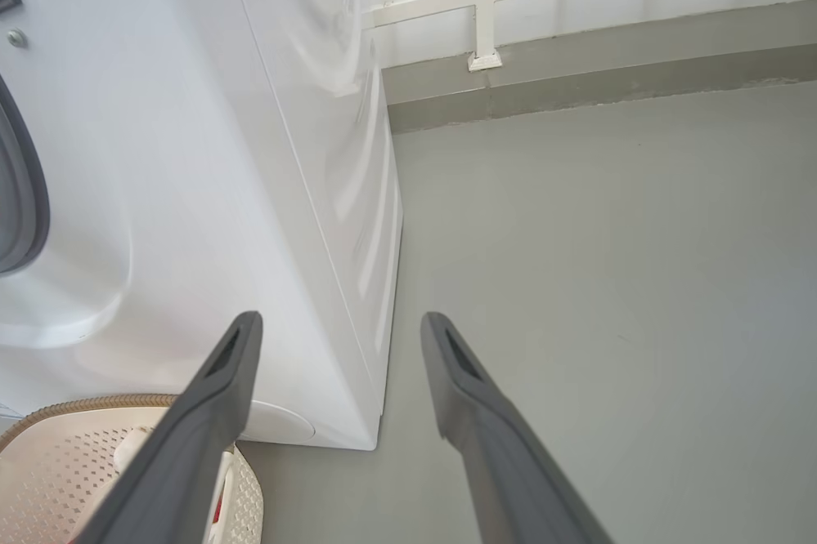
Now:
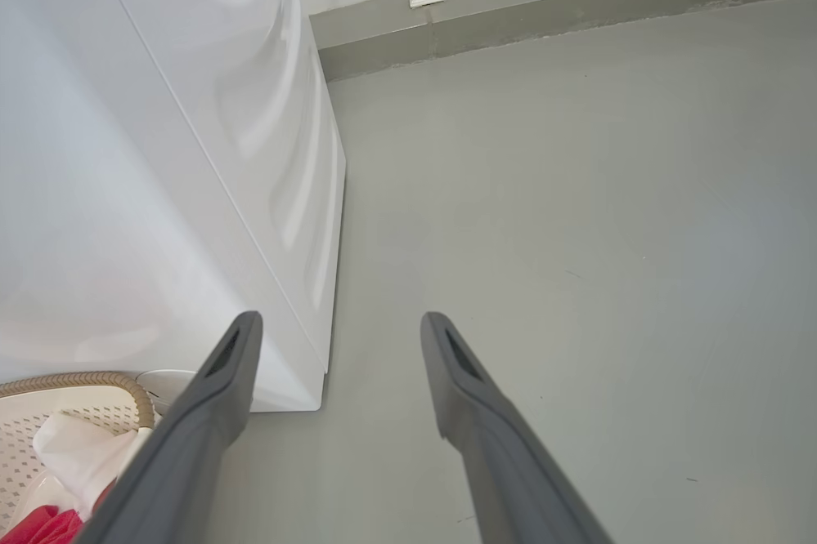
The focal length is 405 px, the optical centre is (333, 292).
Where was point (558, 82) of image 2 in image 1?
[613, 149]
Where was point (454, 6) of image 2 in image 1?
[511, 72]
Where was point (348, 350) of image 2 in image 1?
[403, 394]
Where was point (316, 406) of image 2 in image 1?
[371, 446]
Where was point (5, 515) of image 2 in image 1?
[71, 520]
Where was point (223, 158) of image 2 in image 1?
[326, 220]
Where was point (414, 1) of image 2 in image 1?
[473, 65]
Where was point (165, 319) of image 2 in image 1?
hidden
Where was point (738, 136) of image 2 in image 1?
[795, 213]
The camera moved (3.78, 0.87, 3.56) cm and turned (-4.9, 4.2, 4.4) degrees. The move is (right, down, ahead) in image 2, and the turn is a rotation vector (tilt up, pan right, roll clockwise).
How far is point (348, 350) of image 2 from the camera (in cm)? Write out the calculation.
Same point in image 1: (403, 394)
Lens distortion: small
With the camera's turn undone = (403, 394) rotated by (4.9, -4.2, -4.4) degrees = (378, 353)
Parallax in x = 378 - 348 = 30 px
Pixels from centre = 378 - 333 = 45 px
Depth = (focal length * move right - pixels from centre * move ahead) / parallax = (405 * 3.78 - 45 * 3.56) / 30 = (1530.9 - 160.2) / 30 = 1370.7 / 30 = 45.7 cm
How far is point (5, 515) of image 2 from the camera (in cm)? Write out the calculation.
Same point in image 1: (71, 520)
Lens distortion: too large to triangulate
Estimated depth ~ 42.8 cm
